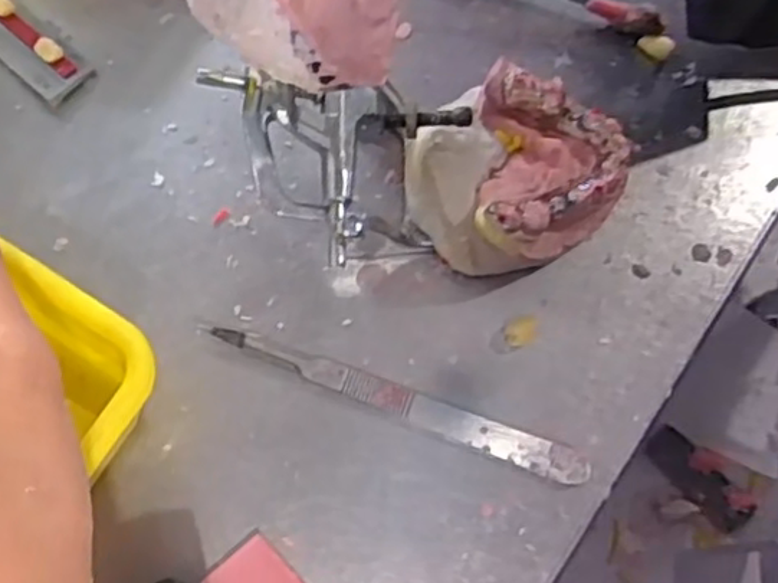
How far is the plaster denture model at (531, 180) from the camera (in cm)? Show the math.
Edge pixels: (449, 266), (602, 113)
Physical size ≈ 7.3 cm
Size in pixels = sqrt((602 - 449)^2 + (266 - 113)^2) = 216 px
Focal length ≈ 830 px
Distance from the camera = focal length * physical size / size in pixels = 830 * 7.3 / 216 = 28.1 cm
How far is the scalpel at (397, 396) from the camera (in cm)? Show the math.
Edge pixels: (208, 332), (591, 475)
Physical size ≈ 13.6 cm
Size in pixels = sqrt((591 - 208)^2 + (475 - 332)^2) = 409 px
Distance from the camera = focal length * physical size / size in pixels = 830 * 13.6 / 409 = 27.6 cm
